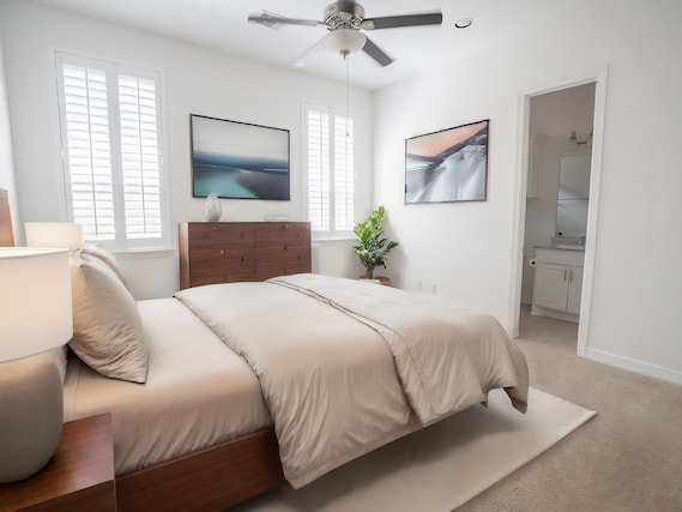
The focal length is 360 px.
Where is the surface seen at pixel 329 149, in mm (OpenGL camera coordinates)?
(-157, 1404, -4682)

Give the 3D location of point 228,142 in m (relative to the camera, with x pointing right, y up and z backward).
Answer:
(-1.24, 1.25, -3.92)

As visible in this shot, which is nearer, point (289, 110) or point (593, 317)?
point (593, 317)

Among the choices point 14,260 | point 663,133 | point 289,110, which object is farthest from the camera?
point 289,110

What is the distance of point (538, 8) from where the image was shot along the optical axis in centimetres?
292

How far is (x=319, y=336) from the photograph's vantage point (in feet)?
5.13

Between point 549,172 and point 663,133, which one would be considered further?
point 549,172

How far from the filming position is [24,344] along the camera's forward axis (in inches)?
30.2

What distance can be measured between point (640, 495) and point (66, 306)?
2280 millimetres

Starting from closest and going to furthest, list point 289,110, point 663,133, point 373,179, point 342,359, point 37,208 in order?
point 342,359, point 663,133, point 37,208, point 289,110, point 373,179

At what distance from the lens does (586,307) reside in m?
3.03

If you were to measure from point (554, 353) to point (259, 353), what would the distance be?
9.41 feet

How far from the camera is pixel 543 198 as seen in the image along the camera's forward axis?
4.80 m

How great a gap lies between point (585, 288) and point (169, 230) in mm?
3939

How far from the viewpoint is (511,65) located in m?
3.44

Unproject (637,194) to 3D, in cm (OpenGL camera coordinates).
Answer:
(228, 47, -271)

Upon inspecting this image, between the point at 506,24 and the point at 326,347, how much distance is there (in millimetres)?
3341

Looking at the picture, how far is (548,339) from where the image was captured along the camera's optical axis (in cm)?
350

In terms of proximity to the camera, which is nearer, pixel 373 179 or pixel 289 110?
pixel 289 110

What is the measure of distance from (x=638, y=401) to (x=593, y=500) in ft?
3.91

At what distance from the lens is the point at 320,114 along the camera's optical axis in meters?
4.57

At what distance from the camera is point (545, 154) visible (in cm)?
476

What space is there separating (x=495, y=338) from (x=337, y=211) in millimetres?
3251
